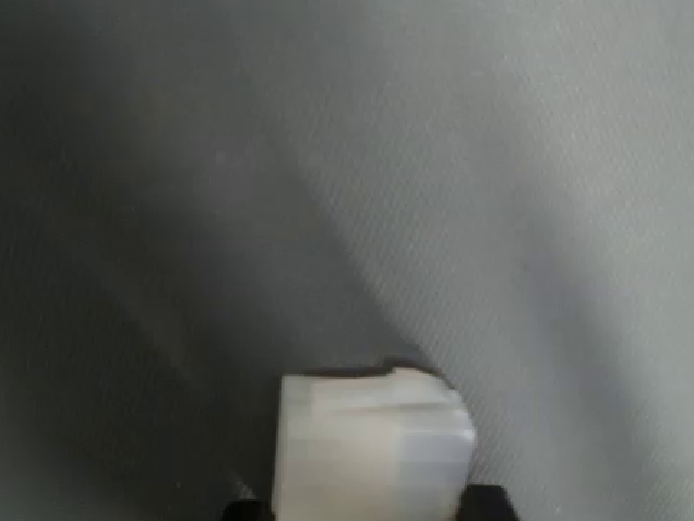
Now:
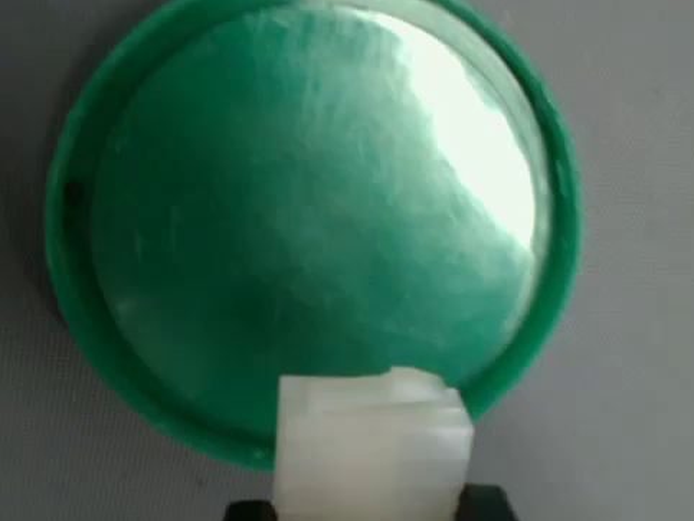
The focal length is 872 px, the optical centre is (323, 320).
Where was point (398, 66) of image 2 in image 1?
out of view
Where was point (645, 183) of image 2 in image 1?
out of view
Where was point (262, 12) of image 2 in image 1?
out of view
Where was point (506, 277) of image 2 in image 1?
out of view
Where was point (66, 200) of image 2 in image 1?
out of view
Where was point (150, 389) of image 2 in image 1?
out of view
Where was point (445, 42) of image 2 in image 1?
out of view
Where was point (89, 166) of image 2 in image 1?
out of view
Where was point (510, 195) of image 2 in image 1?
out of view
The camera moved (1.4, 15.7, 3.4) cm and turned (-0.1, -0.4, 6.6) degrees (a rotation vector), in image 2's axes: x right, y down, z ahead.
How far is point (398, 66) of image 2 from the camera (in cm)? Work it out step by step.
Match in image 1: out of view, so can't triangulate
Estimated depth ≈ 13.6 cm
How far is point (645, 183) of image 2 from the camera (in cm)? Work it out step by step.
Match in image 1: out of view, so can't triangulate
Estimated depth ≈ 15.0 cm
